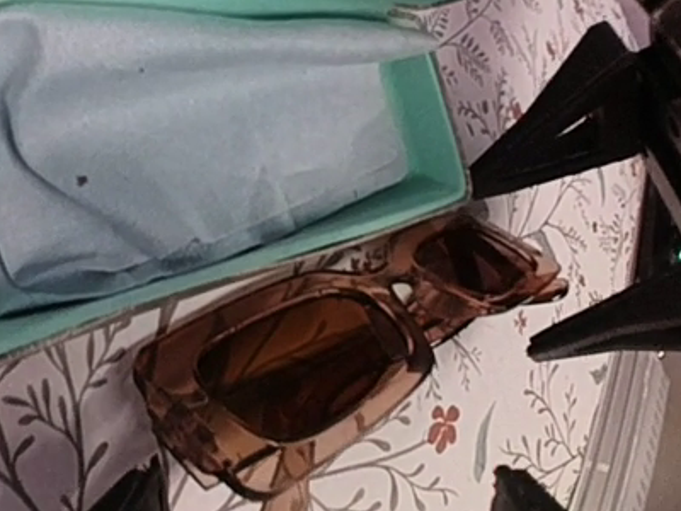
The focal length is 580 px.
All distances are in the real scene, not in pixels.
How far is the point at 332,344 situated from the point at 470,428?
0.10 meters

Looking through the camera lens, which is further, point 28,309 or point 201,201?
point 201,201

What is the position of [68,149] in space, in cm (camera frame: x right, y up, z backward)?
(-5.3, 2.0, -10.3)

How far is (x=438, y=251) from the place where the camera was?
0.18m

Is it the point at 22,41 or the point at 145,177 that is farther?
the point at 145,177

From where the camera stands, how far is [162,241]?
0.370 feet

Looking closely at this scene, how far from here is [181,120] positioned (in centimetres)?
12.5

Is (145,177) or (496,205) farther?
(496,205)

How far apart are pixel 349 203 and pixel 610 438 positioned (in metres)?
0.24

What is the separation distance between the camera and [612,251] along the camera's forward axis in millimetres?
339

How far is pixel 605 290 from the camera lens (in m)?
0.32

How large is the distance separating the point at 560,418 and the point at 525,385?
1.71 inches

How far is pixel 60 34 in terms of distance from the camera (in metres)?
0.09

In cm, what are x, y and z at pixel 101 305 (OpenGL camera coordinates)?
(-4.3, -1.0, -9.8)

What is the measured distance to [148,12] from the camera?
10.3cm

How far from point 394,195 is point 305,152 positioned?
35 millimetres

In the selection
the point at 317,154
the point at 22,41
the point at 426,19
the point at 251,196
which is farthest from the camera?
the point at 426,19

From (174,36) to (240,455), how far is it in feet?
0.27

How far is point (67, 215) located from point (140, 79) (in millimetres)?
31

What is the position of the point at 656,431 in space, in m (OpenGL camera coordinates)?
(0.232, -0.134, -0.374)

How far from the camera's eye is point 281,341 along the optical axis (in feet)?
0.43

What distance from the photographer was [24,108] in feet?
0.31

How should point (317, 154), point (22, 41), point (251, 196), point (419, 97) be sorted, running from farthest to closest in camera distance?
point (419, 97) > point (317, 154) > point (251, 196) > point (22, 41)
